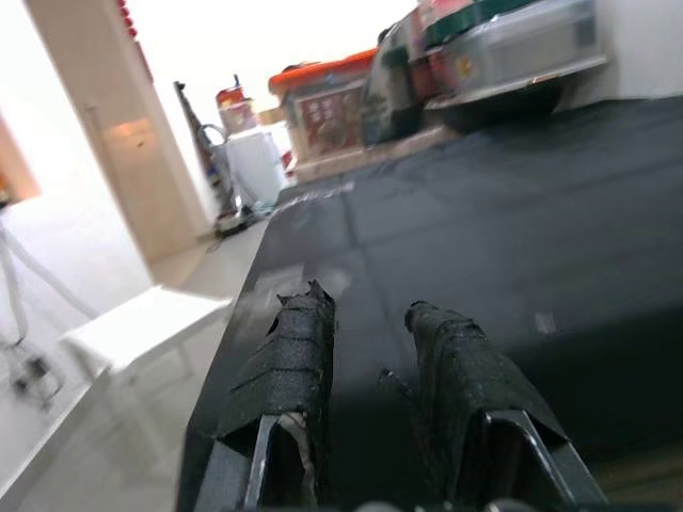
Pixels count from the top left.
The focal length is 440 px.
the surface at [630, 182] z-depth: 492 millimetres
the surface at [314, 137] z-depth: 1346 millimetres
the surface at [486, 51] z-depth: 944 millimetres
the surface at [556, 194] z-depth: 517 millimetres
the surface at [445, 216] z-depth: 554 millimetres
